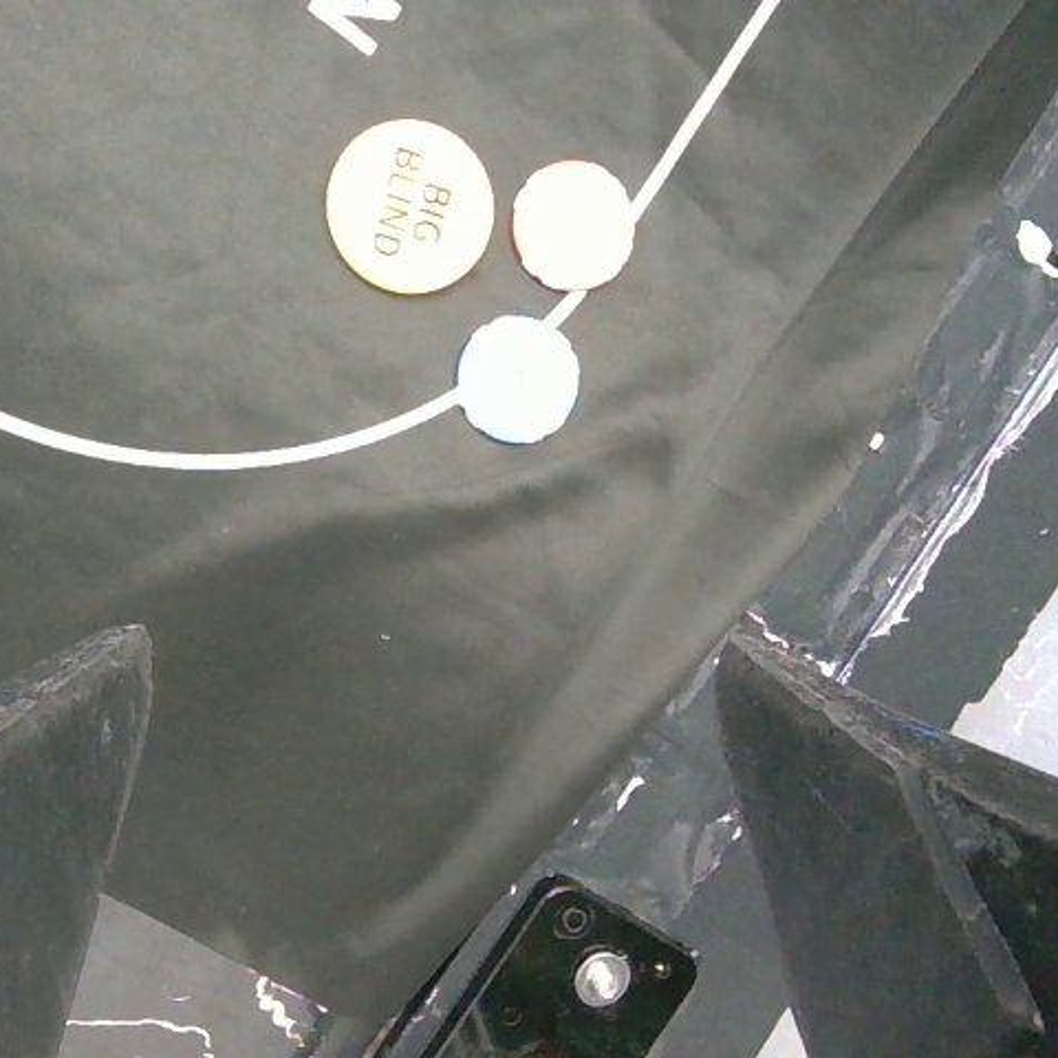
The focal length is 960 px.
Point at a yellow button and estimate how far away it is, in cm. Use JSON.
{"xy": [411, 188], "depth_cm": 28.7}
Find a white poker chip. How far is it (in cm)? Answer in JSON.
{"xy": [574, 214], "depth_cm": 29.8}
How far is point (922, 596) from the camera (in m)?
0.342
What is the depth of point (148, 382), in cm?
28.2
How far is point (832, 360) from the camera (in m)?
0.323
